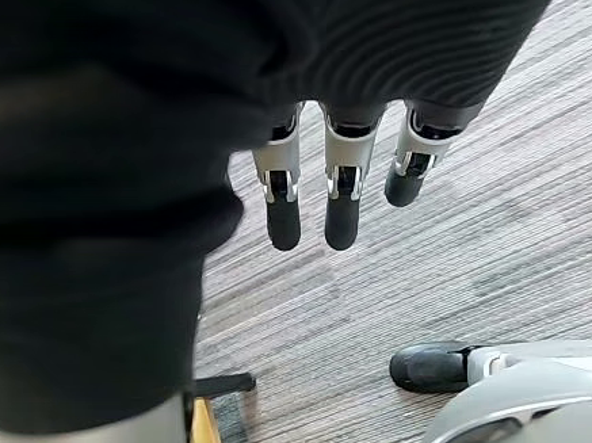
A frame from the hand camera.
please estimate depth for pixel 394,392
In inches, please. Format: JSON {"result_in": 20.6}
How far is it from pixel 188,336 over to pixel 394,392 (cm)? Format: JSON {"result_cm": 52.8}
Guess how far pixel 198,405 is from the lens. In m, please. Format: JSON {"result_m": 0.535}
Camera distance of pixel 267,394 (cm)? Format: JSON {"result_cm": 59.7}
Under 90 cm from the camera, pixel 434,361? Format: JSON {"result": true}
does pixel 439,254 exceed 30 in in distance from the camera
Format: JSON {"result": false}
